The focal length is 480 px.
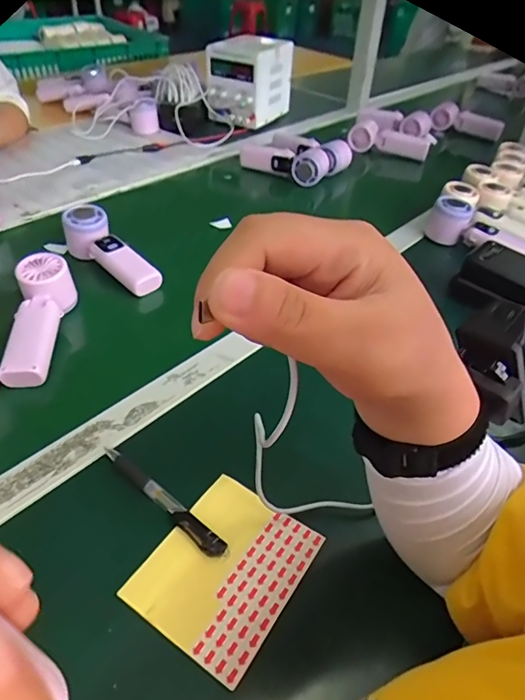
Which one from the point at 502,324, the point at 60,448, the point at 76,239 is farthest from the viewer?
the point at 76,239

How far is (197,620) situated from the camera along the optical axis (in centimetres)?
32.7

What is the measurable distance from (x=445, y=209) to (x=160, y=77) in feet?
2.497

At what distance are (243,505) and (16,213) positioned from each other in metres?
0.608

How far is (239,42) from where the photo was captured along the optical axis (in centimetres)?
105.0

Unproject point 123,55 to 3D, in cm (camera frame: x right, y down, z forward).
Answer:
(-43.9, -93.1, 153.2)

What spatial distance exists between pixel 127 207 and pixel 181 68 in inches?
17.49

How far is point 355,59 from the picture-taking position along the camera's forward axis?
1437mm

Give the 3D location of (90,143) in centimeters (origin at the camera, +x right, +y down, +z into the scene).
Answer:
(-33.5, -40.1, 94.2)

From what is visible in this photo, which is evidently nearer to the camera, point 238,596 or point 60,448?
point 238,596

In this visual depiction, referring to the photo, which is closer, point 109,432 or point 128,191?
point 109,432

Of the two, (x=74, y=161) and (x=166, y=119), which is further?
(x=166, y=119)

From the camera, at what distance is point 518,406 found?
26.3 centimetres

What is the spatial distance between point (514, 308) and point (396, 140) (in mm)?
948

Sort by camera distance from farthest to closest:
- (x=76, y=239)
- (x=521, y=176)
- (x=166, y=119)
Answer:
(x=166, y=119) > (x=521, y=176) > (x=76, y=239)

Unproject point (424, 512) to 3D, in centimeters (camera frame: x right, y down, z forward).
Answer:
(9.1, 9.1, 27.1)

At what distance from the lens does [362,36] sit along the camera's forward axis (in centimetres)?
134.1

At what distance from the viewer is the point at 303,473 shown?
16.13 inches

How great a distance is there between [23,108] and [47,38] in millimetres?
1028

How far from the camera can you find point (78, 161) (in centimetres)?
88.4

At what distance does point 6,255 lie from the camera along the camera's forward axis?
0.743 meters

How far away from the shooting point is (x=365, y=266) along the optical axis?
16.3 cm

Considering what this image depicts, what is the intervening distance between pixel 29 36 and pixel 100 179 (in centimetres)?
134.9
